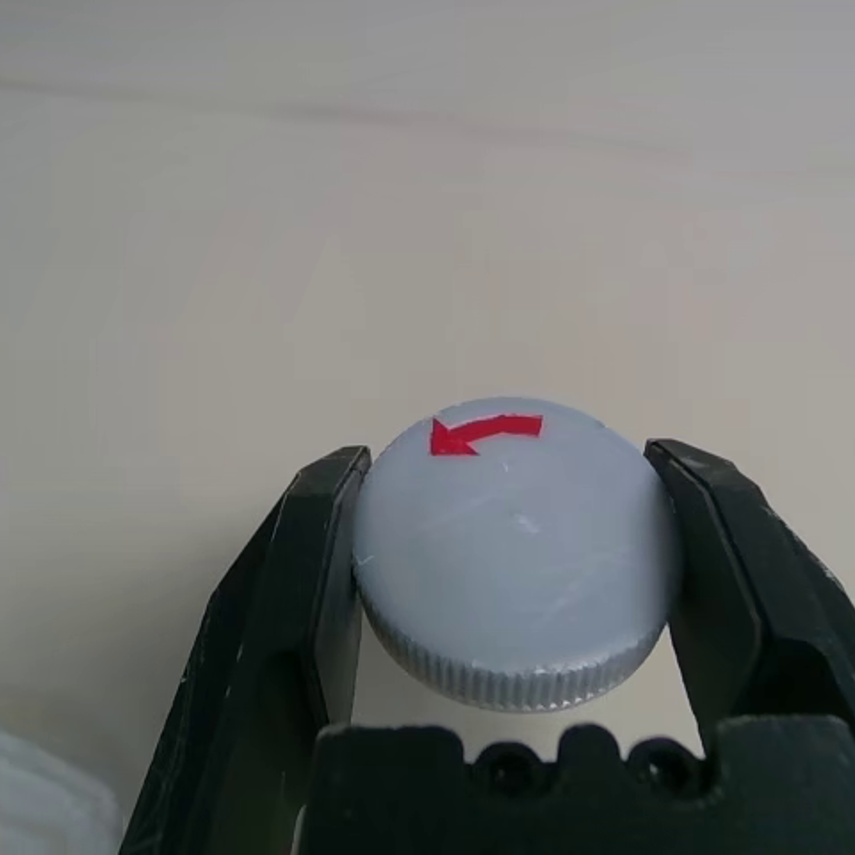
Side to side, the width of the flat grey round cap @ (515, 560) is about 0.047 m.
